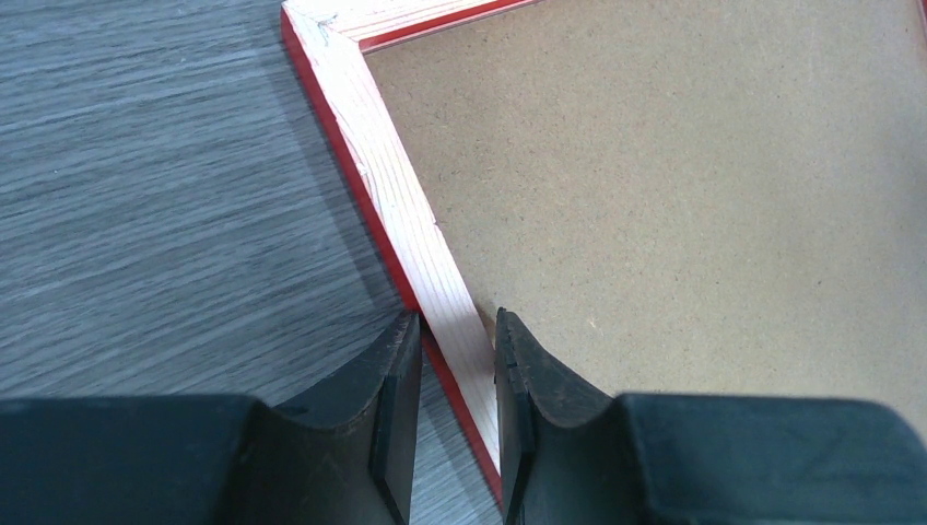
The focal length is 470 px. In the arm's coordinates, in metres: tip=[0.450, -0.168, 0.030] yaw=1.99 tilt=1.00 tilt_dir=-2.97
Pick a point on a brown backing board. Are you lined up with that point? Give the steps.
Brown backing board: at (667, 152)
Going straight down, the gripper lands at: (455, 322)
Error right in the picture ≈ 0.090 m
Error up in the picture ≈ 0.066 m
Picture right, in the arm's axes = (cos(yaw), sin(yaw)) = (cos(1.99), sin(1.99)) = (-0.407, 0.913)
Picture up, in the arm's axes = (-sin(yaw), cos(yaw)) = (-0.913, -0.407)
Move = error right × picture right + error up × picture up = 0.090 × (-0.407, 0.913) + 0.066 × (-0.913, -0.407) = (-0.097, 0.055) m
New position = tip + move = (0.450, -0.168) + (-0.097, 0.055) = (0.353, -0.113) m
Length of the move = √((-0.097)² + 0.055²) = 0.112 m
Lined up (within 0.02 m)? 0.112 ≥ 0.02, so no
